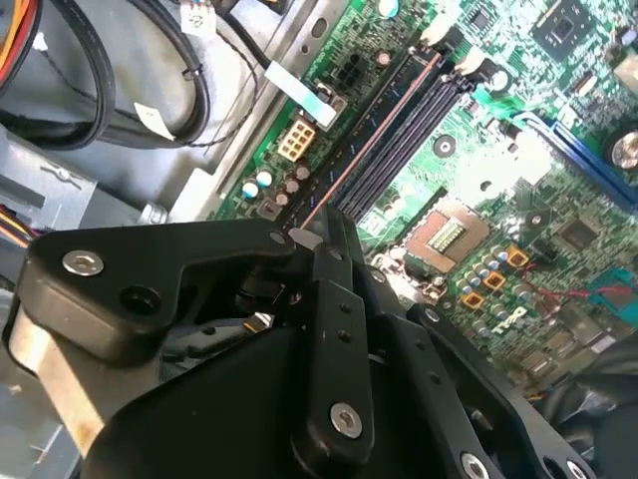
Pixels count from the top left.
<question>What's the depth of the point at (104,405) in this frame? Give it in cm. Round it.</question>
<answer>6 cm</answer>
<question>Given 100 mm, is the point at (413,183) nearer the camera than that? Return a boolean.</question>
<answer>False</answer>
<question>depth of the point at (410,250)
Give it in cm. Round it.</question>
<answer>23 cm</answer>
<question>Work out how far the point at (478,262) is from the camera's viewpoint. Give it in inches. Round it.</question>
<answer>9 in</answer>
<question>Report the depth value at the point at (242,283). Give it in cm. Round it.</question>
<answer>10 cm</answer>
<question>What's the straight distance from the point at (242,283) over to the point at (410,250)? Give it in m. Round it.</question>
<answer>0.15 m</answer>
